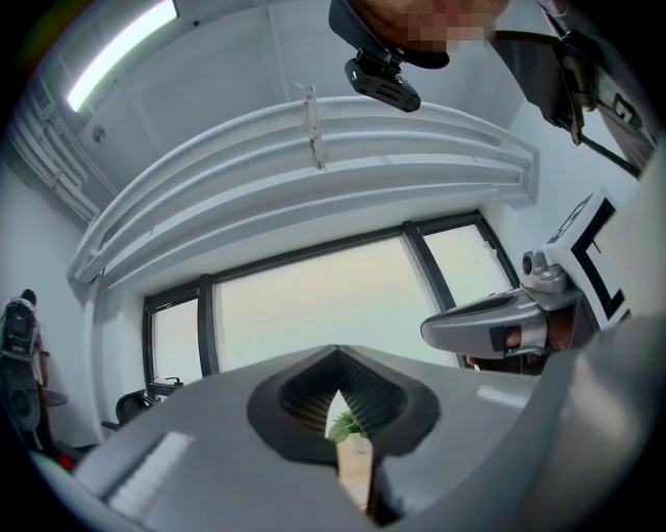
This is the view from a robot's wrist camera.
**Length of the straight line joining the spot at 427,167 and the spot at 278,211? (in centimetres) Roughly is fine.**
I get 104 cm.

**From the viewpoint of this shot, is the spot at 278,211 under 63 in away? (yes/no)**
yes

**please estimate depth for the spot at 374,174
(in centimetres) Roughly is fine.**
88 cm.

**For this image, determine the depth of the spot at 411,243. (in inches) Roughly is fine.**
Somewhere near 41 in.

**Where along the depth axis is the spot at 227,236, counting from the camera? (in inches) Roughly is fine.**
33 in or so.

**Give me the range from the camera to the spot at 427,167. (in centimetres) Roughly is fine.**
Its depth is about 89 cm.

